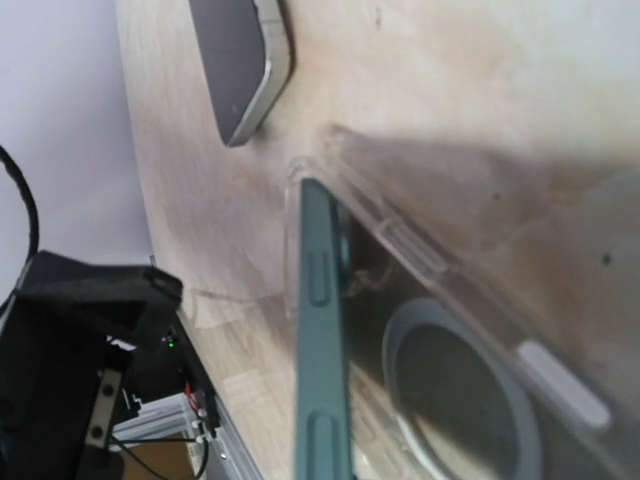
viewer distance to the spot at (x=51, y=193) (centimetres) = 64
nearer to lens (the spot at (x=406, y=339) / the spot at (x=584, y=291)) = spot at (x=584, y=291)
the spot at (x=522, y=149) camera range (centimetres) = 8
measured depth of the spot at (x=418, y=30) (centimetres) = 10
